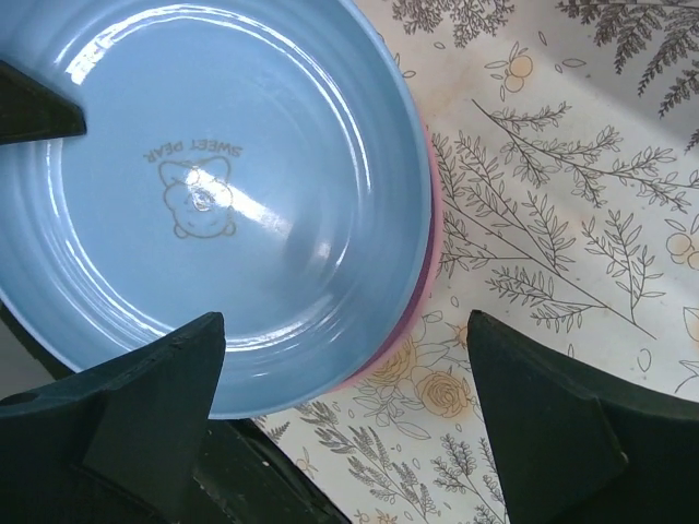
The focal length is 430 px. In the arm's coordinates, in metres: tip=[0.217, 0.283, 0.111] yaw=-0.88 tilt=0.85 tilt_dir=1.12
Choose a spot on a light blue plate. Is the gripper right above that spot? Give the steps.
Light blue plate: at (246, 179)
Where the gripper would land: (375, 307)
Offset right in the image ≈ -0.057 m
Offset up in the image ≈ 0.052 m
Image right, in the arm's axes = (cos(yaw), sin(yaw)) = (cos(-0.88), sin(-0.88)) = (0.637, -0.771)
Image up, in the arm's axes = (-sin(yaw), cos(yaw)) = (0.771, 0.637)
Move = offset right × image right + offset up × image up = -0.057 × (0.637, -0.771) + 0.052 × (0.771, 0.637) = (0.004, 0.077) m
Goal = tip + move = (0.217, 0.283) + (0.004, 0.077) = (0.221, 0.360) m
Length of the move = √(0.004² + 0.077²) = 0.077 m
Lined up (within 0.02 m)? 0.077 ≥ 0.02, so no
